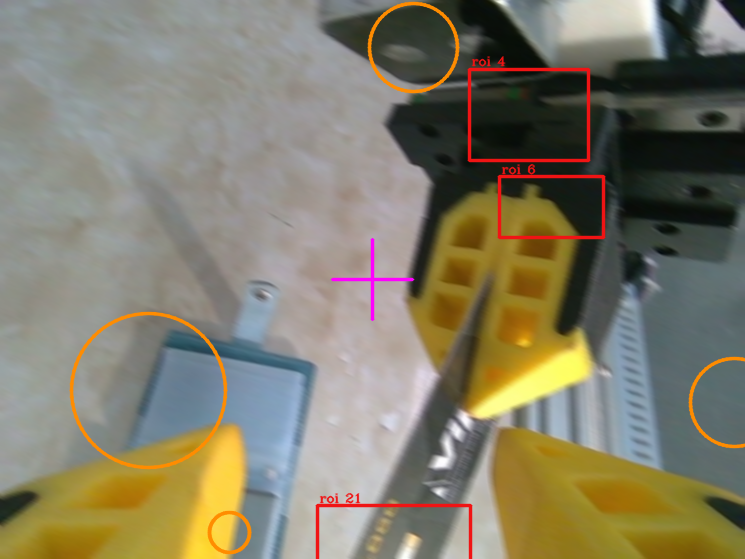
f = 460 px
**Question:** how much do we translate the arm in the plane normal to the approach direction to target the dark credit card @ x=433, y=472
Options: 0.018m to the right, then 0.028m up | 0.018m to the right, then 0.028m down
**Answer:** 0.018m to the right, then 0.028m down

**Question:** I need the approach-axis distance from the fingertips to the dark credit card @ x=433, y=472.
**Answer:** 0.019m.

